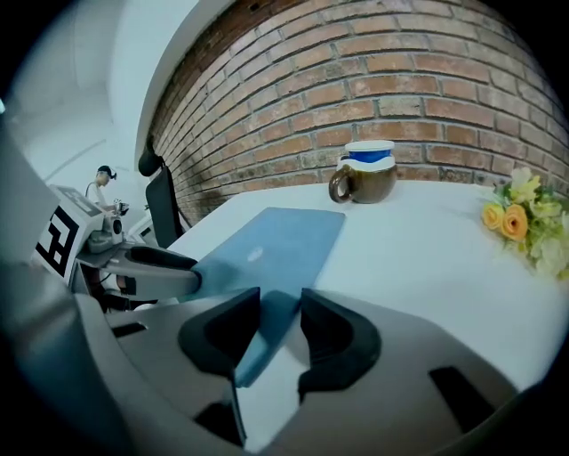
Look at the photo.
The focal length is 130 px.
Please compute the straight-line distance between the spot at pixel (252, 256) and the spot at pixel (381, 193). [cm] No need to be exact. 20 centimeters
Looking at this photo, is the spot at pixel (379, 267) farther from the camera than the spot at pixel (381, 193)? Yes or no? no
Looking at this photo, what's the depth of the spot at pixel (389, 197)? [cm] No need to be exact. 19 centimeters
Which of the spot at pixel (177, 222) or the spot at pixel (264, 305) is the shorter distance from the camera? the spot at pixel (264, 305)
